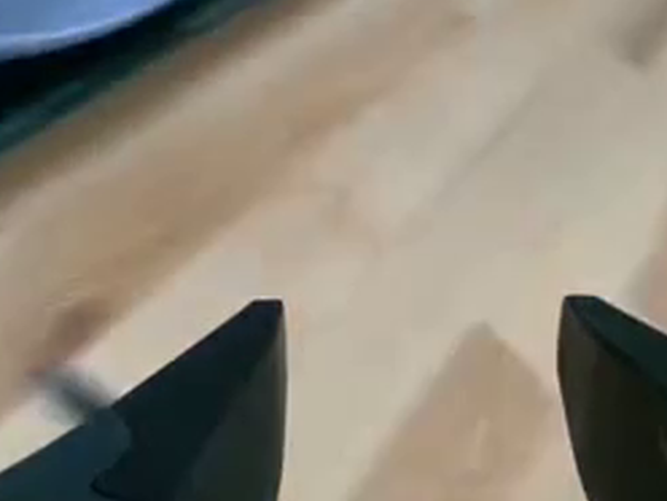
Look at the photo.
In this image, which is closer: the surface at (482, 327) or the surface at (1, 359)?
[a] the surface at (482, 327) [b] the surface at (1, 359)
=> b
What's the z-distance of the surface at (528, 410) from the camera?
[a] 52.5 inches [b] 13.2 inches [c] 21.0 inches [d] 33.2 inches
=> b
whats closer to the camera the surface at (558, 87) or the surface at (141, 335)
[a] the surface at (558, 87) [b] the surface at (141, 335)
=> b
The surface at (22, 14) — depth?
[a] 11.1 inches [b] 21.2 inches
=> a
